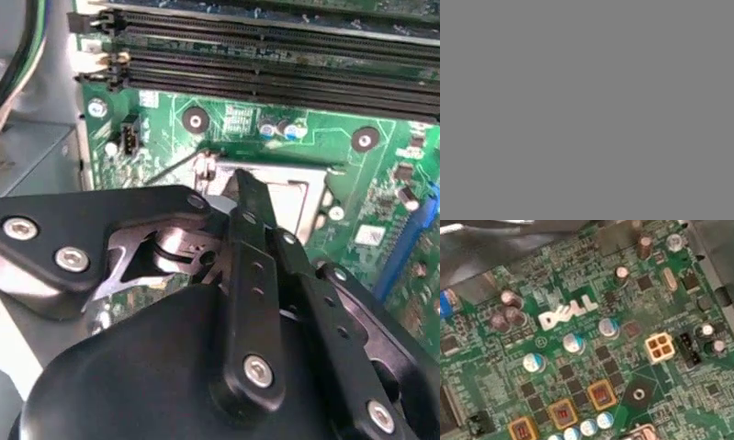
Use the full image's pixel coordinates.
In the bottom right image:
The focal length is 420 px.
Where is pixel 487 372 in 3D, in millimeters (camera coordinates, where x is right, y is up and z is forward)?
(-43, -19, 185)

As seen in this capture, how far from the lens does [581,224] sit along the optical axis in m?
0.138

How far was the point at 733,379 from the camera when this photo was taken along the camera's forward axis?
0.178 m

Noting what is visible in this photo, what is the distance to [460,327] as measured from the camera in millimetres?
190

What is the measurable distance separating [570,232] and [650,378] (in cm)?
7.4

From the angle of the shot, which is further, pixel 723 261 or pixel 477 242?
pixel 723 261

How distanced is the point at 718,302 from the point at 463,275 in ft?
0.359

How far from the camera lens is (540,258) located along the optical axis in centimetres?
19.4

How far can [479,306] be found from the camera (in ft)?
0.628

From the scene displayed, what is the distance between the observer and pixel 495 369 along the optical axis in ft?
0.608

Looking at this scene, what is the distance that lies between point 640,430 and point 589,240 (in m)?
0.088

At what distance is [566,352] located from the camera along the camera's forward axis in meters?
0.185

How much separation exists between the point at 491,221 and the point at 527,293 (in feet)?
0.204

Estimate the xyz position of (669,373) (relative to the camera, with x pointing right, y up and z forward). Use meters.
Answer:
(0.036, -0.019, 0.180)

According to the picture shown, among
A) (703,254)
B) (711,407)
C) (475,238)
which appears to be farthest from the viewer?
(703,254)

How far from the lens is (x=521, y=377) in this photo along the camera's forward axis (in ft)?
0.602

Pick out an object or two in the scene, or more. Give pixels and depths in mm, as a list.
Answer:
- green motherboard (547,378): 183 mm

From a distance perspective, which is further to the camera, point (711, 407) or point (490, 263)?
point (711, 407)
